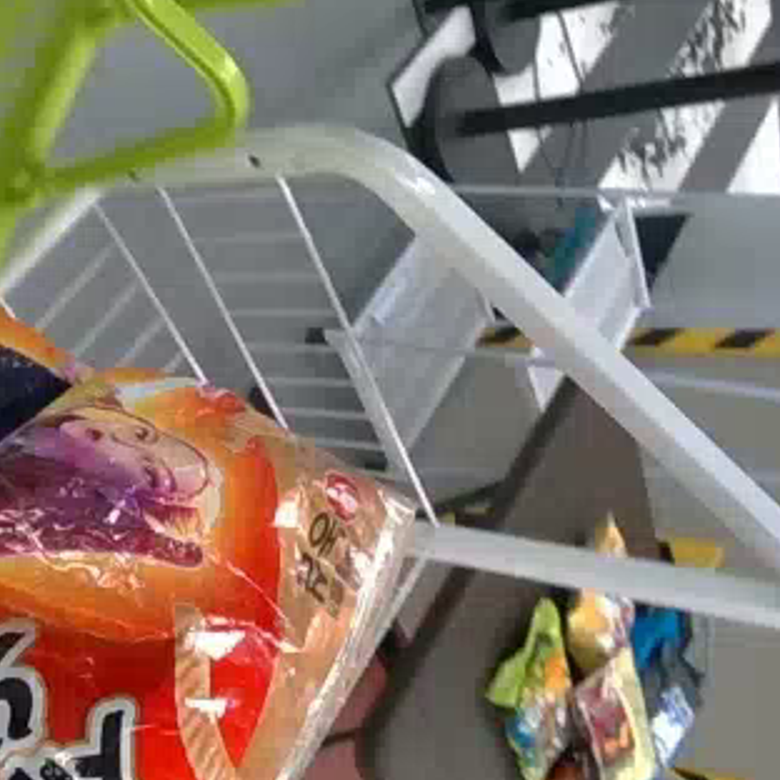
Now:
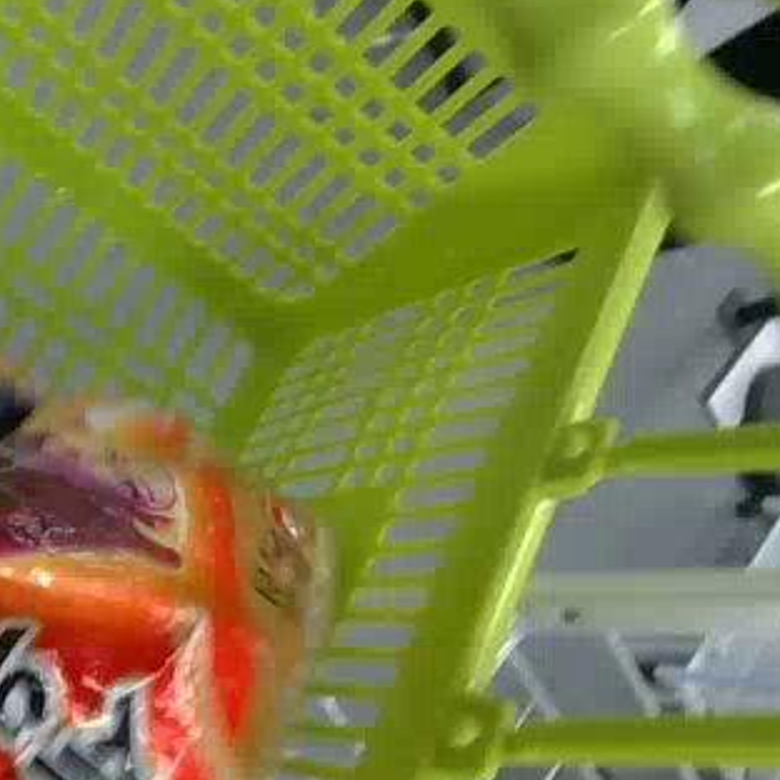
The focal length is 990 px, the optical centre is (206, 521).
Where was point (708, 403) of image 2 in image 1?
[393, 88]
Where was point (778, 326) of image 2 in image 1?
[463, 16]
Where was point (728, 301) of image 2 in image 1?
out of view
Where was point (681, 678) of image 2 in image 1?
[343, 340]
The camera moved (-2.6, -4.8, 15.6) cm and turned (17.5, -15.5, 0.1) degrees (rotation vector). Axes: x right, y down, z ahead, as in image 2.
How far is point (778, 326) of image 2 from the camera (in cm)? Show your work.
In image 1: (463, 16)
Lens distortion: too large to triangulate
Estimated depth ≈ 220.0 cm
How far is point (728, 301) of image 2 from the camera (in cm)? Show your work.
In image 1: out of view, so can't triangulate
Estimated depth ≈ 212.5 cm
